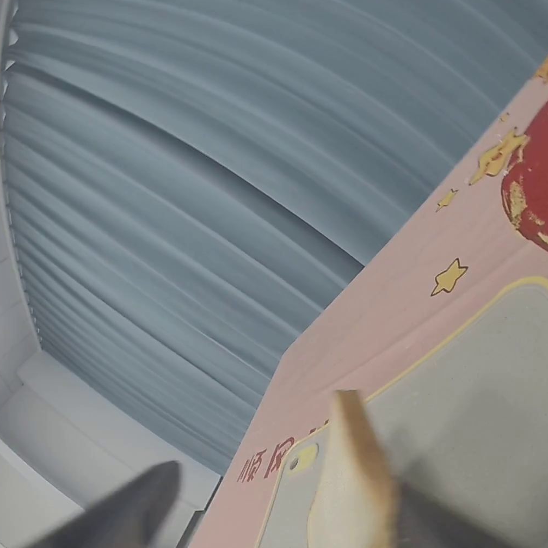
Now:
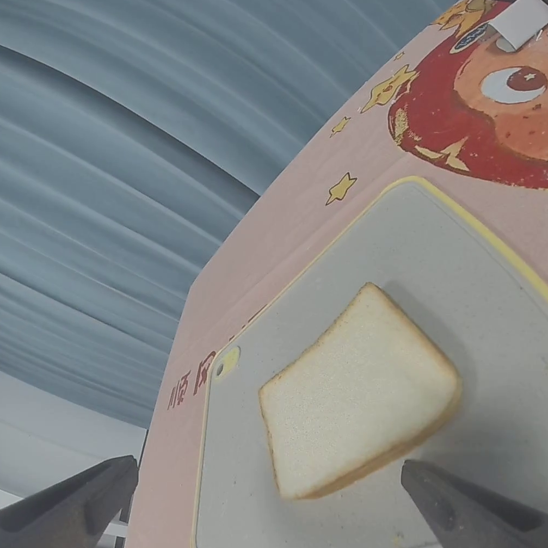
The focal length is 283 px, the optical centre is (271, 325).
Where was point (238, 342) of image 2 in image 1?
[319, 438]
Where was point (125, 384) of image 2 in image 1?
[210, 429]
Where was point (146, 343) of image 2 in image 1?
[237, 395]
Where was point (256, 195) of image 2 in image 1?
[360, 266]
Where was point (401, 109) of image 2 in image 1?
[515, 182]
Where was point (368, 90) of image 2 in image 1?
[475, 158]
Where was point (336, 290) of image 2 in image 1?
[435, 413]
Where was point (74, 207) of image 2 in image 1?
[186, 260]
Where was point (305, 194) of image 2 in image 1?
[409, 277]
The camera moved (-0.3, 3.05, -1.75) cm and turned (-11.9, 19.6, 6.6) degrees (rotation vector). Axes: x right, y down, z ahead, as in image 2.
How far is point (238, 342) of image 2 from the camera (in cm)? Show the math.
Match in image 1: (319, 438)
Lens distortion: too large to triangulate
Depth ≈ 26.5 cm
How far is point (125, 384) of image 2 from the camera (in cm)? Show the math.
Match in image 1: (210, 429)
Lens distortion: too large to triangulate
Depth ≈ 216.0 cm
